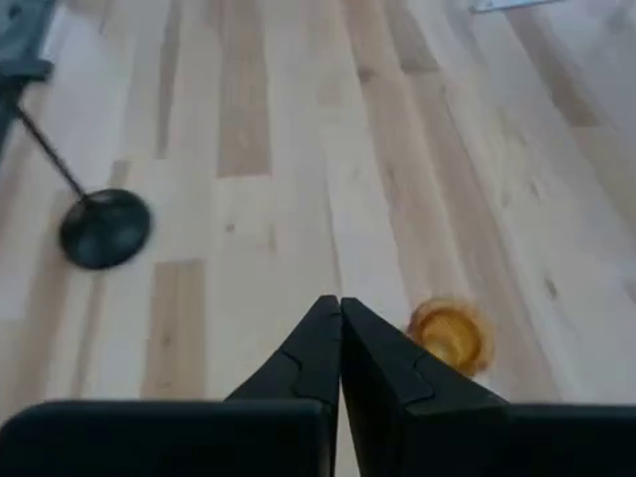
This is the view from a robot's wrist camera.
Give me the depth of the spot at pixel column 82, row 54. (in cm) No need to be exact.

~43 cm

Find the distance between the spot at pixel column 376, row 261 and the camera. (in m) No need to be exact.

~0.31 m

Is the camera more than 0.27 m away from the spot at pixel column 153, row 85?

yep

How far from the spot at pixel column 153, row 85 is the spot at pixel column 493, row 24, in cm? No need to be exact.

~36 cm

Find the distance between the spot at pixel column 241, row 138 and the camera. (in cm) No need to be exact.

~37 cm

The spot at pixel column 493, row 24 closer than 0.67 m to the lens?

yep

